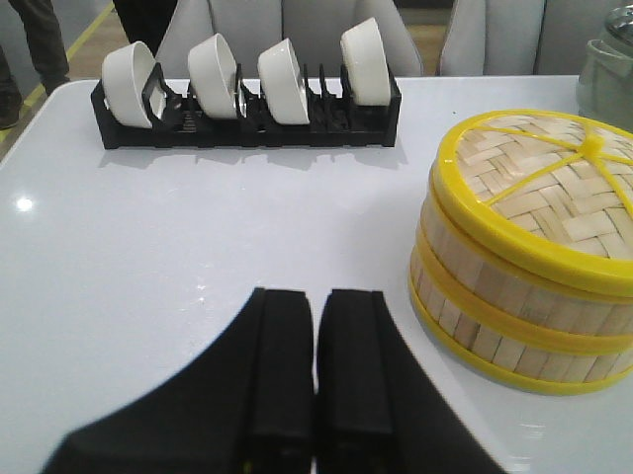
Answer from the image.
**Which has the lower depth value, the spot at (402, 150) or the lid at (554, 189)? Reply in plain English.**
That would be the lid at (554, 189).

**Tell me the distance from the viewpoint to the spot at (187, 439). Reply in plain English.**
Roughly 6.3 centimetres from the viewpoint.

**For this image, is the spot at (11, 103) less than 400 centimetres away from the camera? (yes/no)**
Yes

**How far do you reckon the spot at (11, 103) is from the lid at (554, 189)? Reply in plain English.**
They're about 259.0 centimetres apart.

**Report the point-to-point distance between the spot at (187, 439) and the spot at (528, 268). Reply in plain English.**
I get 31.5 centimetres.

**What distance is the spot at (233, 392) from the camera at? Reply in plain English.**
The depth is 7.5 centimetres.

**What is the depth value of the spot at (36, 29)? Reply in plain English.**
221.2 centimetres, roughly.

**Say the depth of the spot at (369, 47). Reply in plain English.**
62.6 centimetres.

